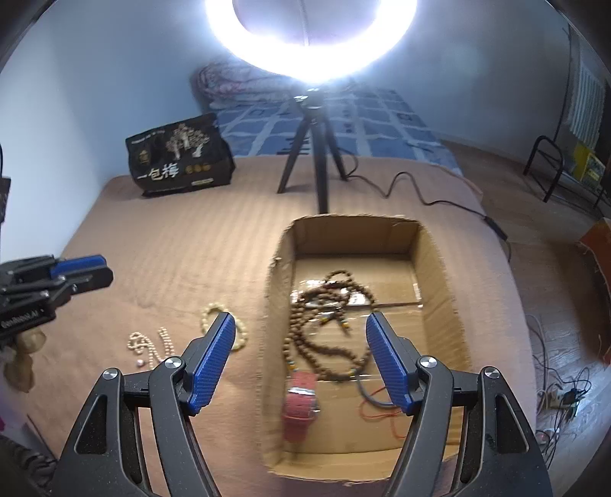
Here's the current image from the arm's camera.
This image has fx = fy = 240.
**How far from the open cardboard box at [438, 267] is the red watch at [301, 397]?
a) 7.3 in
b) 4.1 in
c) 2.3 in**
a

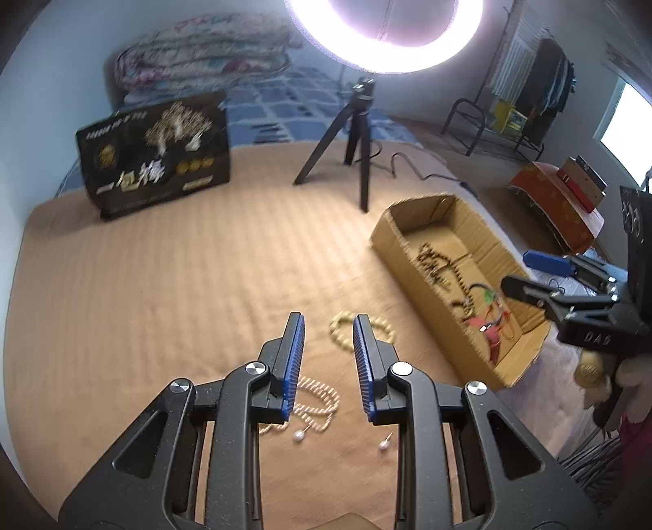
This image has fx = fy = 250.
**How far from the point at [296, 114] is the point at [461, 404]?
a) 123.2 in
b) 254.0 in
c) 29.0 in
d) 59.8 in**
c

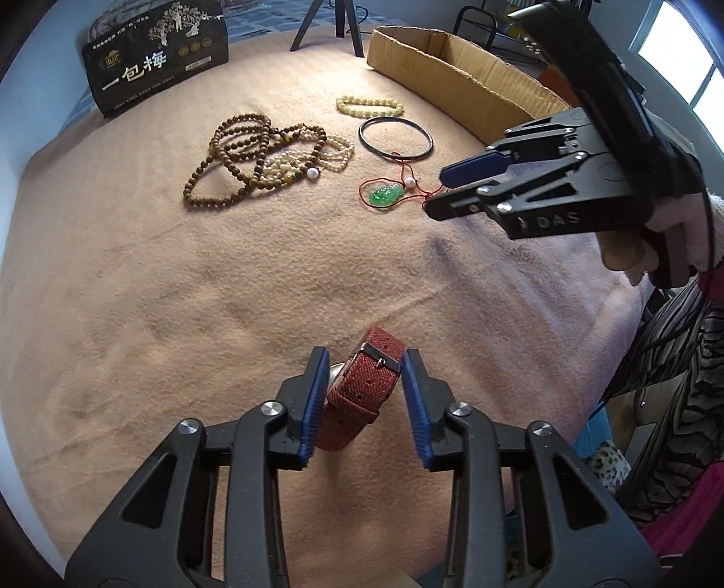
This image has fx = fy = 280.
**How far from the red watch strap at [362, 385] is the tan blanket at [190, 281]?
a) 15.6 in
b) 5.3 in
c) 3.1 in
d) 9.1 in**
b

